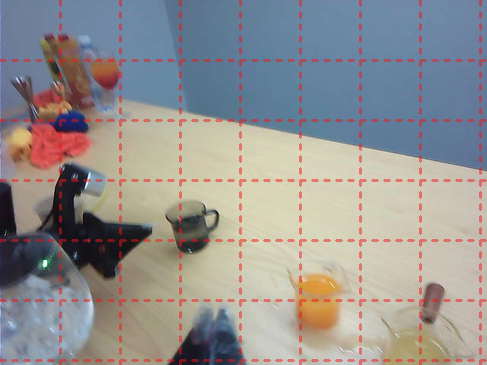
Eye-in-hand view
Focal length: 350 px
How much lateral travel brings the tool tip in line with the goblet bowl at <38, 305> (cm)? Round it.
left: 14cm

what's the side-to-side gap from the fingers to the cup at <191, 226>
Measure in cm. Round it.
left: 8cm

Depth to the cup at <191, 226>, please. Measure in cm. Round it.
50cm

